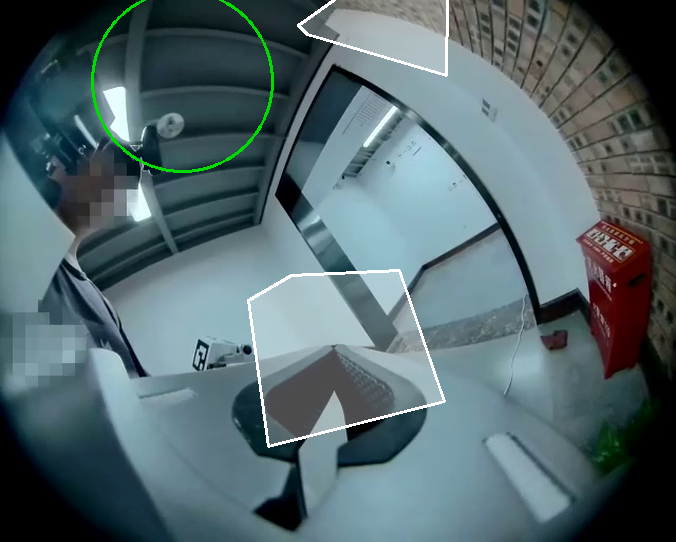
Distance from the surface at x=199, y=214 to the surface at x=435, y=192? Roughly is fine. 15 feet
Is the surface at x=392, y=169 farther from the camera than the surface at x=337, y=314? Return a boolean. True
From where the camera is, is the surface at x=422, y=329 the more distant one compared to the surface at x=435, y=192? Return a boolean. False
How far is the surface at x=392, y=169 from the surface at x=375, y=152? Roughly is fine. 2 feet
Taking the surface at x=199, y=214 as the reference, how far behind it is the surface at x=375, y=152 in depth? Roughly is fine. 6 feet
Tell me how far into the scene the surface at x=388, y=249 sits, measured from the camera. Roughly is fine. 12 feet
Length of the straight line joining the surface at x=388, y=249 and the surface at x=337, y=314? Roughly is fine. 7 feet
